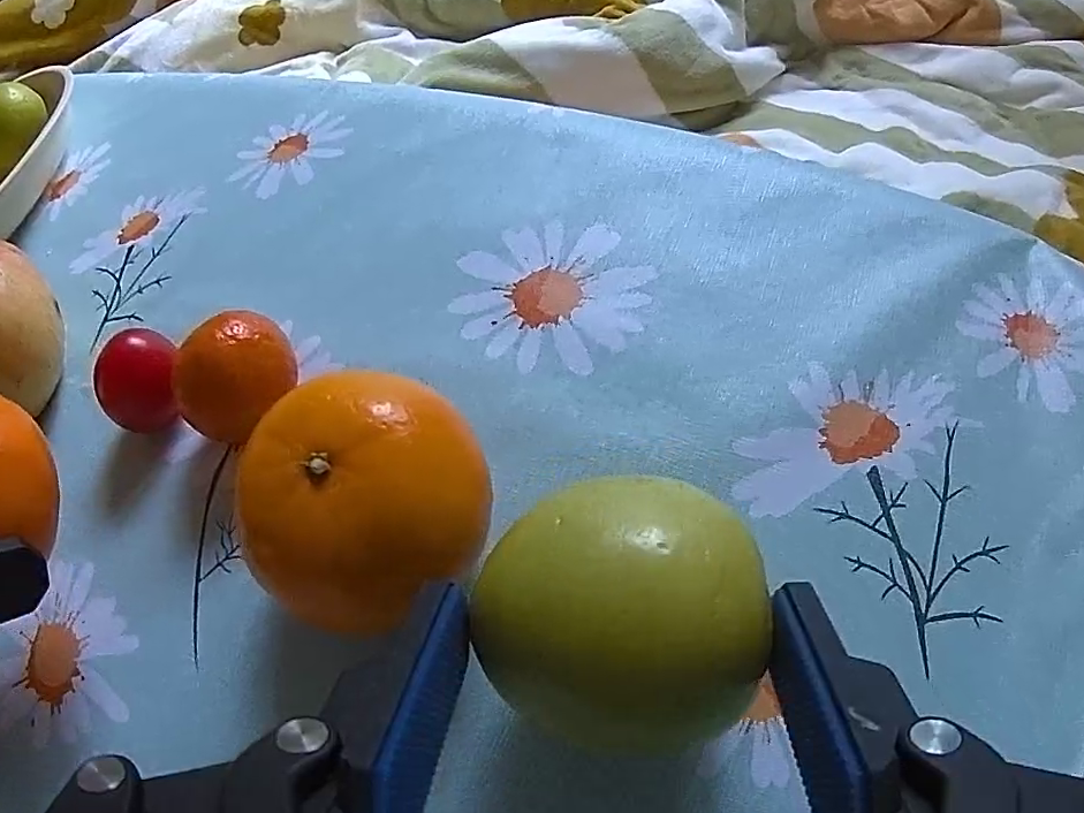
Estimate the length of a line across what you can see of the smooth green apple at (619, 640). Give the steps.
Physical size ≈ 4.6 cm
Endpoints: (615, 750), (625, 476)
Apparent size = √((625 − 615)² + (750 − 476)²) = 274 px
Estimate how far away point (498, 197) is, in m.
0.233
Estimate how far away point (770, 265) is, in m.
0.211
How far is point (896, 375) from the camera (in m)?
0.190
